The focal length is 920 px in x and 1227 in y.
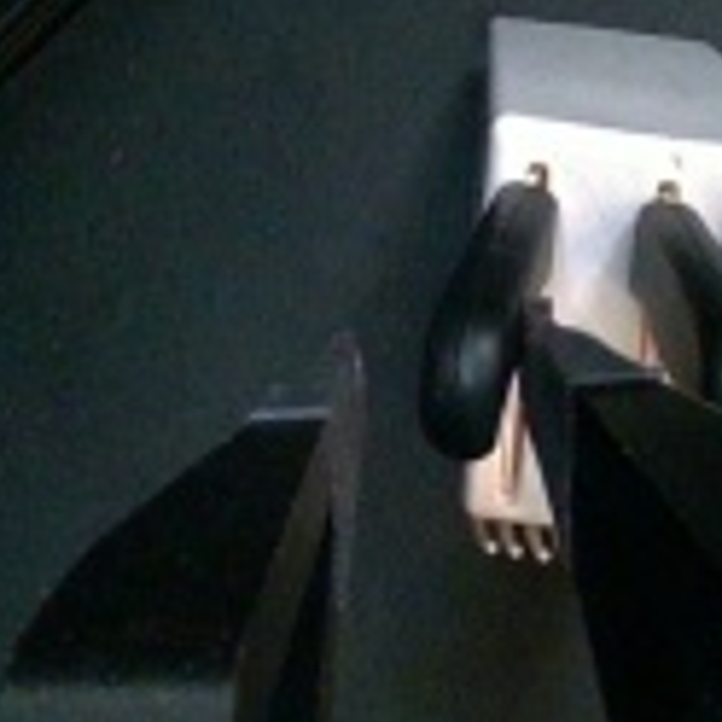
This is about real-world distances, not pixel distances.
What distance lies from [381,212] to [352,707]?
0.410 ft

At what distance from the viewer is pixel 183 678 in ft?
0.243

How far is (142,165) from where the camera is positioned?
1.112 feet

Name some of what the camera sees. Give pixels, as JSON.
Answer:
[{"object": "white knife block", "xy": [643, 107]}]

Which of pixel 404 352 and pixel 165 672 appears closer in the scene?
pixel 165 672

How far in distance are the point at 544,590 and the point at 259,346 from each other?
11.5cm

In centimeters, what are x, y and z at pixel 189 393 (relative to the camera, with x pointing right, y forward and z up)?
(-5.9, 32.6, -0.8)

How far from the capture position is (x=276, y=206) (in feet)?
1.084

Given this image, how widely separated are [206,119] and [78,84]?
5.2 centimetres

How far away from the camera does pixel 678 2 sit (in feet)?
1.046

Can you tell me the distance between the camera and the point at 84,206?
34.0cm

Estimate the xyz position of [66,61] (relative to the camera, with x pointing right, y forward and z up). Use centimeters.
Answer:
(-11.2, 34.8, 8.6)

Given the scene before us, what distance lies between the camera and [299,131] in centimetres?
33.3

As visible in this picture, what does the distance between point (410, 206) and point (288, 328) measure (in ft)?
0.177

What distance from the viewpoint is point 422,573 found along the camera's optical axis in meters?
0.308

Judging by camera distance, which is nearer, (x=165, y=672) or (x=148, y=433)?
(x=165, y=672)

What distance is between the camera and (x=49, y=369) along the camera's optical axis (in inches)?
13.15
